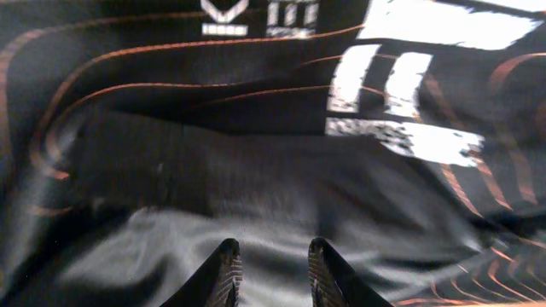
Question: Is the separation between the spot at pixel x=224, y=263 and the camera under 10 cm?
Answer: yes

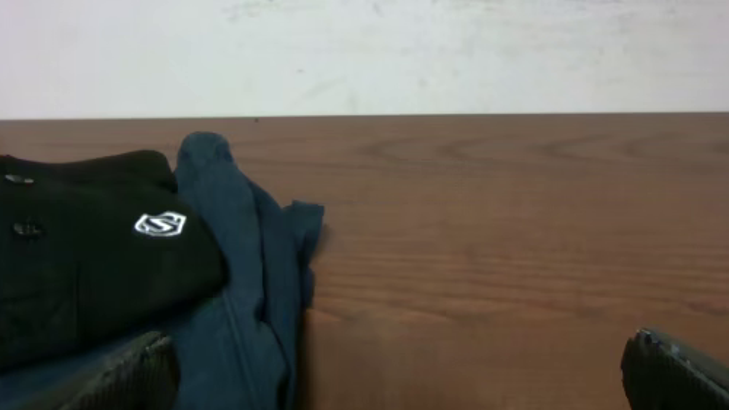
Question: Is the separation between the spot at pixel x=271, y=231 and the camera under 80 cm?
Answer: yes

